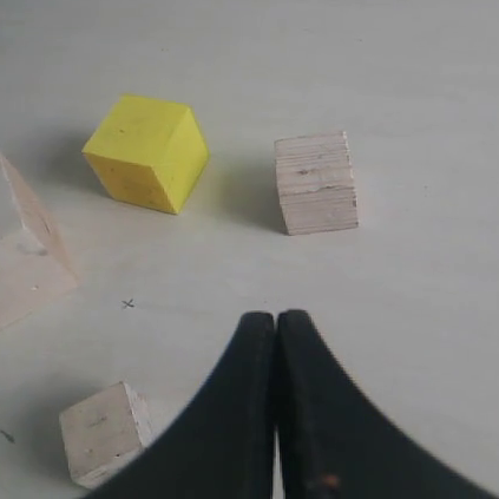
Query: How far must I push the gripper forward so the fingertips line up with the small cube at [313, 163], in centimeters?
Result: The small cube at [313, 163]: 26.7 centimeters.
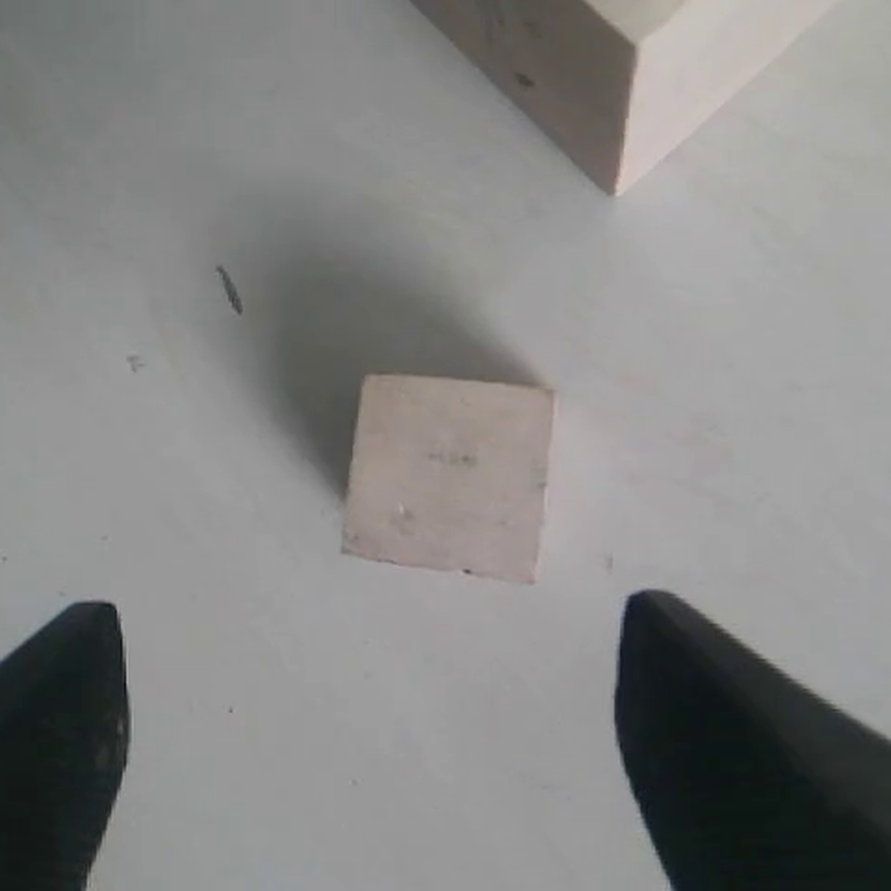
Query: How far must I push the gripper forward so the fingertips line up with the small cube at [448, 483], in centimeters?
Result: The small cube at [448, 483]: 6.3 centimeters.
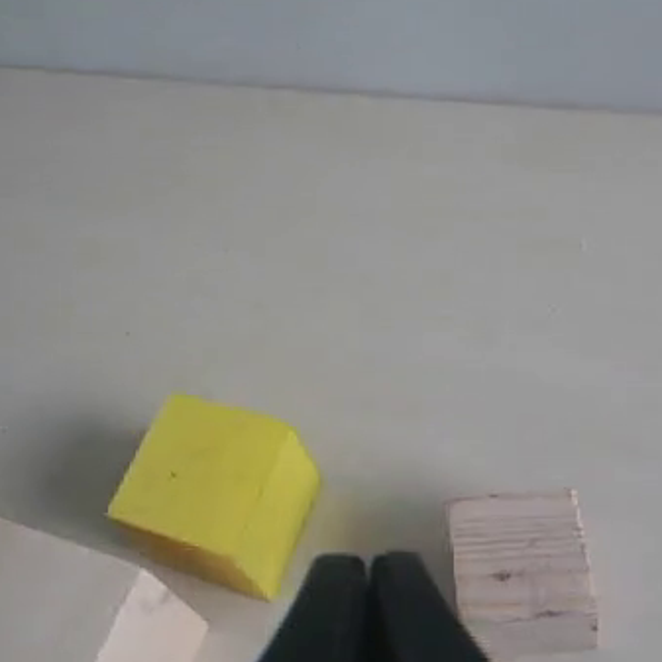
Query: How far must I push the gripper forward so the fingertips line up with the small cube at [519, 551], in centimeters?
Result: The small cube at [519, 551]: 21.1 centimeters.
